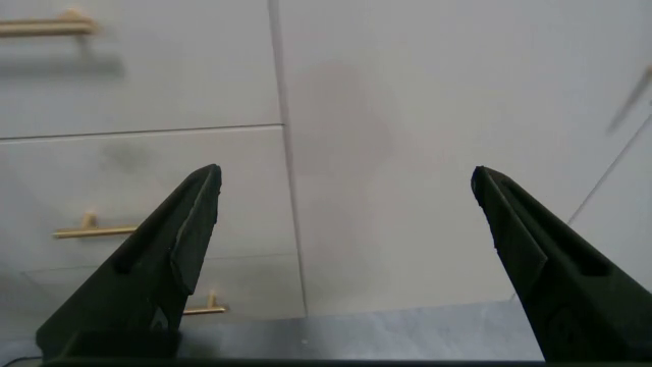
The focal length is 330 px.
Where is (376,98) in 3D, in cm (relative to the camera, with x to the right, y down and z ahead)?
(5.5, -8.6, 34.1)

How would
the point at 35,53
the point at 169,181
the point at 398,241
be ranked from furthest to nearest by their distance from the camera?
the point at 398,241 > the point at 169,181 > the point at 35,53

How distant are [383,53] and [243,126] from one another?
158 millimetres

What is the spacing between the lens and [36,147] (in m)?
0.342

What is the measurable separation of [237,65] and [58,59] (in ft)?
0.484

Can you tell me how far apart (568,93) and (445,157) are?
0.142m

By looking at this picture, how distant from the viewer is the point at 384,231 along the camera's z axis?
517 millimetres

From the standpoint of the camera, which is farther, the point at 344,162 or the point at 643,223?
the point at 643,223

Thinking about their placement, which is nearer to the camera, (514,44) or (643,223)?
(514,44)

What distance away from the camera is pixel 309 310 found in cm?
71.5

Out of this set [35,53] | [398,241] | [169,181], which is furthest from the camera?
[398,241]

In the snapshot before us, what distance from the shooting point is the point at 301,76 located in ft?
1.034

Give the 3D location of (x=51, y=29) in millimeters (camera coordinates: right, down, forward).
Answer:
(-201, -114, 247)

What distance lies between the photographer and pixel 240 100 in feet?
1.074

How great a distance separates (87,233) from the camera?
43.3cm

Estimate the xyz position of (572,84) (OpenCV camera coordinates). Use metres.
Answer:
(0.261, -0.103, 0.346)

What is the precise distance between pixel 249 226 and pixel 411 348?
0.487 meters

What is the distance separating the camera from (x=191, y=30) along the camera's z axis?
274mm

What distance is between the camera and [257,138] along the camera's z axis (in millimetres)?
362

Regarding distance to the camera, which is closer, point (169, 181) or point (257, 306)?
point (169, 181)

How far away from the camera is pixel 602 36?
30.9 centimetres

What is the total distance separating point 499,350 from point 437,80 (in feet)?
2.127

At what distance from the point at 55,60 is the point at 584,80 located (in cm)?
50.2
